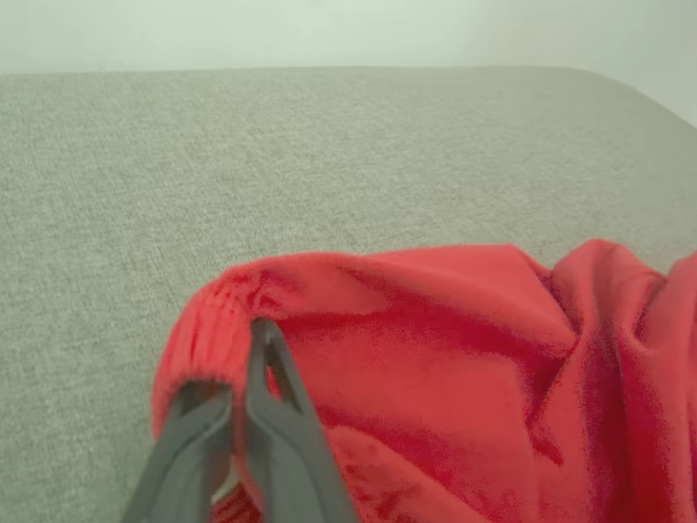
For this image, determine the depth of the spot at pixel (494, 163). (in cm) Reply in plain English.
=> I'd estimate 31.7 cm.
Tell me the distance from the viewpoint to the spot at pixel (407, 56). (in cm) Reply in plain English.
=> The spot at pixel (407, 56) sits about 61.4 cm away.
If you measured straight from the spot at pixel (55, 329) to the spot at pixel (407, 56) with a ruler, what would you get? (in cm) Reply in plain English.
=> Best guess: 55.3 cm.
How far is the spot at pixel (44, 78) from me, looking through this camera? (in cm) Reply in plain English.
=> Close to 25.4 cm.
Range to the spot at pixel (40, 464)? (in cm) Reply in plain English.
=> Close to 11.3 cm.
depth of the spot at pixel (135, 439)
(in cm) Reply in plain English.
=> I'd estimate 12.7 cm.
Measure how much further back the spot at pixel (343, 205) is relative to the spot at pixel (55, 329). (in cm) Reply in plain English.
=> 9.7 cm more distance.
